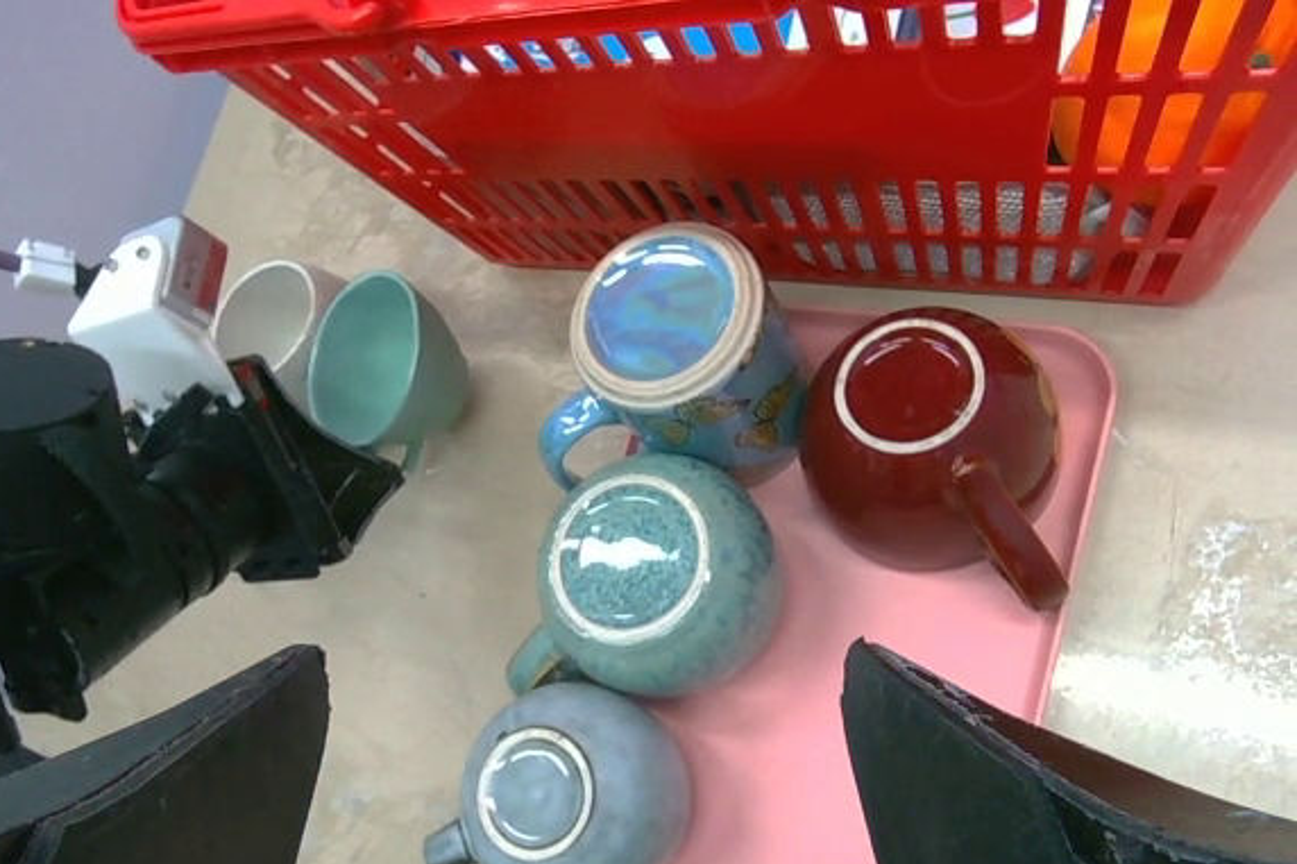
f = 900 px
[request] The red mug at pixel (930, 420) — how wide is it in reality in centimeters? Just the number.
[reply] 10.0
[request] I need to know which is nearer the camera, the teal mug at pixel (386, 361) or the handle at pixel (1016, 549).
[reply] handle
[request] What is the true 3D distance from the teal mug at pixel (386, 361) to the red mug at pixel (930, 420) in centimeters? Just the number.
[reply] 30.1
